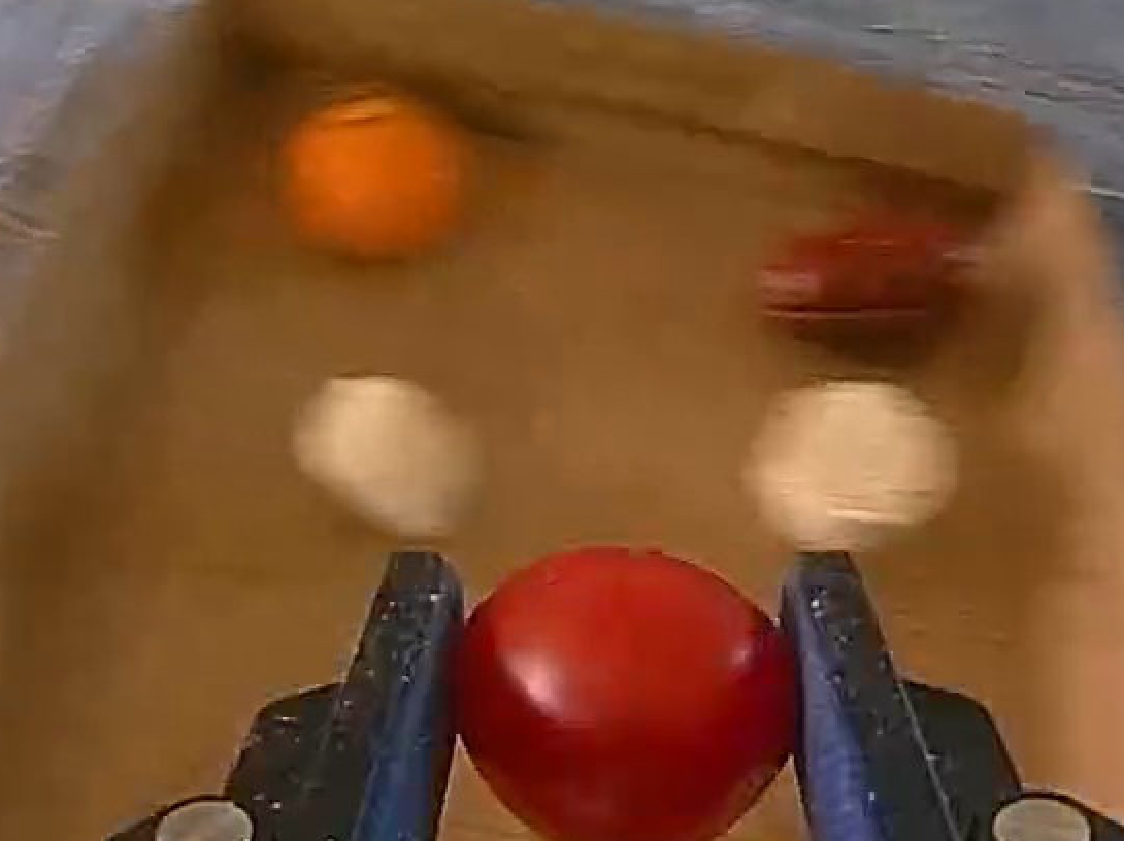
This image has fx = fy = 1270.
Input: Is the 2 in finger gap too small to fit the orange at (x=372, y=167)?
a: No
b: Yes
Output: a
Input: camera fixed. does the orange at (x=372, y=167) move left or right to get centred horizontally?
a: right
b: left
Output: a
